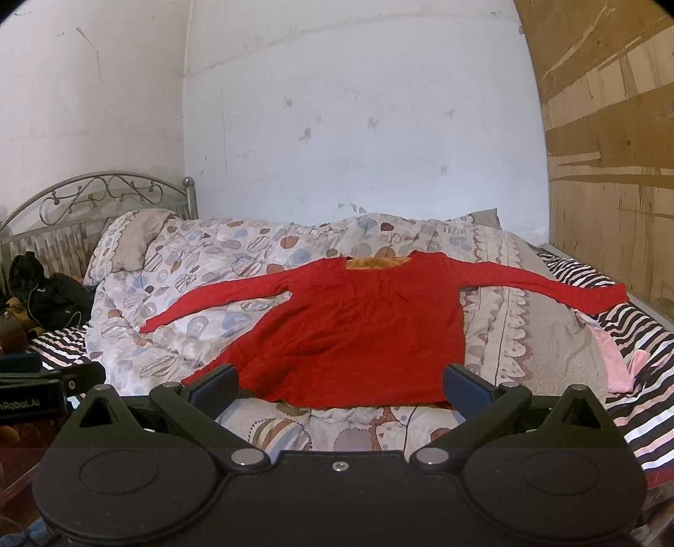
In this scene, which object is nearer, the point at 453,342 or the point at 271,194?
the point at 453,342

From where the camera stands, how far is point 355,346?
1.381 feet

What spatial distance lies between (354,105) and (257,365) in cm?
162.8

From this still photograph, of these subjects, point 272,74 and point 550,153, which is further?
point 272,74

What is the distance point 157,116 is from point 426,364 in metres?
2.21

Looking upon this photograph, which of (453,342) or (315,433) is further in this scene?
(453,342)

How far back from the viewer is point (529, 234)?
4.883ft

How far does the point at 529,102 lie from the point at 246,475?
1.91 meters

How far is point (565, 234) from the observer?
121.1 cm

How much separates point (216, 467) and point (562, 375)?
0.38 m

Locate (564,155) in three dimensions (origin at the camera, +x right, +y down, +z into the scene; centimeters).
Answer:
(103.7, -62.8, 109.1)

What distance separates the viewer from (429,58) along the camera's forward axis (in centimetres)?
134.5

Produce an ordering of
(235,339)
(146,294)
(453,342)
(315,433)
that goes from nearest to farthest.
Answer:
(315,433)
(453,342)
(235,339)
(146,294)

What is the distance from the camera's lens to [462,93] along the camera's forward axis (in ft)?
4.47

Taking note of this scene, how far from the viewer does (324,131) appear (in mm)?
1642

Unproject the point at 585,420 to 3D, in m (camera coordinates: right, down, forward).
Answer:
(0.069, 0.037, 0.063)

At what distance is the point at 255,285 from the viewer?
29.18 inches

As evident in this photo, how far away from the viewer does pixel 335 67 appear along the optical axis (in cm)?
149.8

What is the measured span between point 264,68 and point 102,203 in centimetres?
127.4

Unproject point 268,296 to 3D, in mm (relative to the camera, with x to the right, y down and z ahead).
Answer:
(-163, 15, 702)

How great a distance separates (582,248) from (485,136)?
2.564 ft

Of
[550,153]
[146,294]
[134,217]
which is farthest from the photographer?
[550,153]

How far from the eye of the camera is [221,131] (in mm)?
1804
